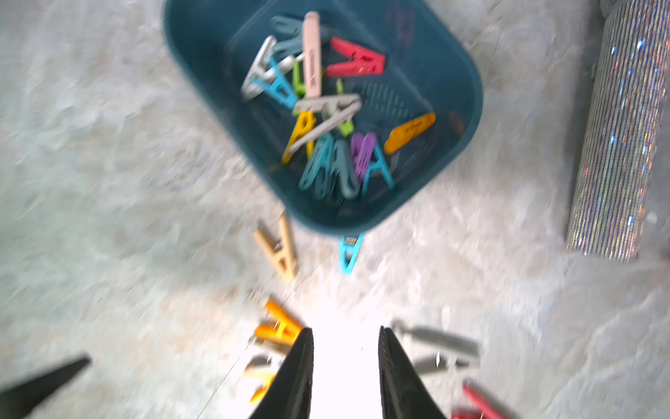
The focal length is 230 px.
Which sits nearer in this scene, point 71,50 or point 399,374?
point 399,374

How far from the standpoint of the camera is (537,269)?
0.213 meters

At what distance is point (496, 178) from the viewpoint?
0.218 m

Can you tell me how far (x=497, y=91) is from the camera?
8.63 inches

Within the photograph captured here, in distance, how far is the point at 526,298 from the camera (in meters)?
0.214

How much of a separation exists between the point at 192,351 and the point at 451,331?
0.259m

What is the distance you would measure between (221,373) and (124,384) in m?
0.109

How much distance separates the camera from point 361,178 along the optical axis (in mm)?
219

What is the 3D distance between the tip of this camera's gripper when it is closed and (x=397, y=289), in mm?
144

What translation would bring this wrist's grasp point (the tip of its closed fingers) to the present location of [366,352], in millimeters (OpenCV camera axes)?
(27, 79, 131)

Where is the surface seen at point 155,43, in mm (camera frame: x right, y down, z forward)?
(-198, -165, 254)

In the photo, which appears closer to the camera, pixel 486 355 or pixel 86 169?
pixel 486 355

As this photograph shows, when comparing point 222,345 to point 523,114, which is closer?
point 523,114

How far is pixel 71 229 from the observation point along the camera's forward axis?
0.257 metres

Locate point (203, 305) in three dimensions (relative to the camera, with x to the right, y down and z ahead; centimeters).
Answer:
(-13.9, 9.4, 24.2)

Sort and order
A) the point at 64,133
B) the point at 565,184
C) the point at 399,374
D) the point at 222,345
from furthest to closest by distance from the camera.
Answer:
the point at 64,133 > the point at 222,345 > the point at 565,184 > the point at 399,374

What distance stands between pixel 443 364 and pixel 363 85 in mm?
258

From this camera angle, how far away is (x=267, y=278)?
23.7 cm

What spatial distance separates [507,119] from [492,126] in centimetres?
1.4

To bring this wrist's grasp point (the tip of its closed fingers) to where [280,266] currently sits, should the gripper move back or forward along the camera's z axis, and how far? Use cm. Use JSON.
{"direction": "forward", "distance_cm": 13.5}

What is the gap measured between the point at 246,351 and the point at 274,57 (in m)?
0.274

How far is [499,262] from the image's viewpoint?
0.217 m

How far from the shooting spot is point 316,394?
23.0 cm

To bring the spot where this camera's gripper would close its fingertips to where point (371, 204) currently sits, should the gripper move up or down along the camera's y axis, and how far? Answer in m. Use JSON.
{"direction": "up", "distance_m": 0.053}

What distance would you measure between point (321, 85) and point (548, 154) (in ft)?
0.717

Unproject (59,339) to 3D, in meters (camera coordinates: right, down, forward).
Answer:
(-0.303, 0.134, 0.256)

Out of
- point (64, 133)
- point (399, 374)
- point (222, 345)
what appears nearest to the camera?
point (399, 374)
